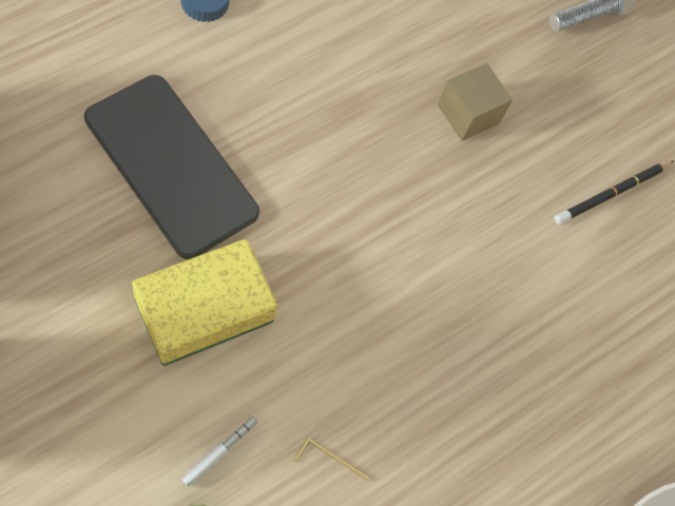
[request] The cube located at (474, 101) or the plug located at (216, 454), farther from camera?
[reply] the cube
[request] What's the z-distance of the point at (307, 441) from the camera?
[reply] 71.7 cm
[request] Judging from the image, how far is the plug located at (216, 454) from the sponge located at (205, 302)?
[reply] 10.7 cm
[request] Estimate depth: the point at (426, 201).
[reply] 80.6 cm
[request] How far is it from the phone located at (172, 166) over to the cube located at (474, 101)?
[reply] 24.4 cm
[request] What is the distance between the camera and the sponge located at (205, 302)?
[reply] 71.1 cm
